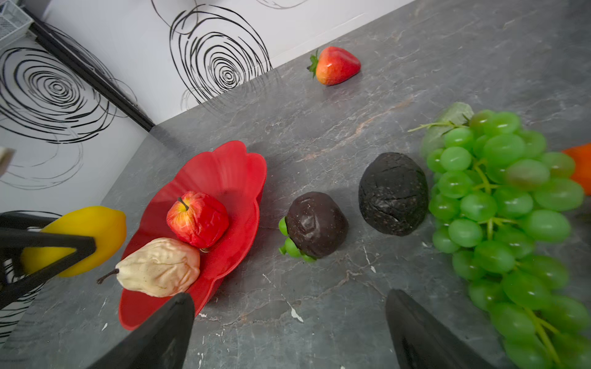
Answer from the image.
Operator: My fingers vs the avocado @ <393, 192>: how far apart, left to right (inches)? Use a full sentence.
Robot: Measured sideways from the fingers, the position of the avocado @ <393, 192> is 3.4 in to the right.
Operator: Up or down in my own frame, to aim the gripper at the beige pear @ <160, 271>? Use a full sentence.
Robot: For pointing at the beige pear @ <160, 271>, the required vertical shift in the gripper frame is down.
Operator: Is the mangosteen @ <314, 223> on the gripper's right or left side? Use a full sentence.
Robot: Relative to the end effector, the mangosteen @ <314, 223> falls on the right.
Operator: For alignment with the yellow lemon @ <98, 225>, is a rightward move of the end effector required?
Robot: no
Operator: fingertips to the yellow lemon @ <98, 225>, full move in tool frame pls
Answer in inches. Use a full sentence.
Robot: In the tool frame, the offset from the fingertips to the yellow lemon @ <98, 225> is 8.3 in to the left, 2.2 in down and 5.0 in forward.
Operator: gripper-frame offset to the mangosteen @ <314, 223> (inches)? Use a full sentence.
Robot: Measured from the fingertips in the tool frame, the mangosteen @ <314, 223> lies 1.0 in to the right, 1.0 in down and 3.4 in forward.
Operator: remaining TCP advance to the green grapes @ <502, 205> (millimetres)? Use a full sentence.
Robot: The axial distance from the jaws to the green grapes @ <502, 205> is 51 mm.
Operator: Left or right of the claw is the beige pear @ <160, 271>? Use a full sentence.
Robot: For alignment with the beige pear @ <160, 271>, the direction of travel is left.
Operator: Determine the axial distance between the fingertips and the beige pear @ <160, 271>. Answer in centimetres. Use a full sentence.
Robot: Projected onto the approach axis, the distance from the fingertips to the beige pear @ <160, 271> comes to 11.0 cm.
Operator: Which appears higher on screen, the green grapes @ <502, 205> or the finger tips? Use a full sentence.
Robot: The green grapes @ <502, 205> is higher in the image.
